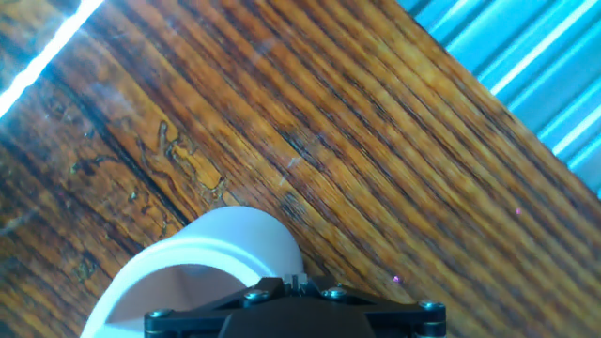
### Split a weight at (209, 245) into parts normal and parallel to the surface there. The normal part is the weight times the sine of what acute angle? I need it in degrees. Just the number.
18

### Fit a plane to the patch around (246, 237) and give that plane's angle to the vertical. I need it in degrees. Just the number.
2

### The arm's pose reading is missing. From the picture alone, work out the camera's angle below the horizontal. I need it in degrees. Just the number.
82

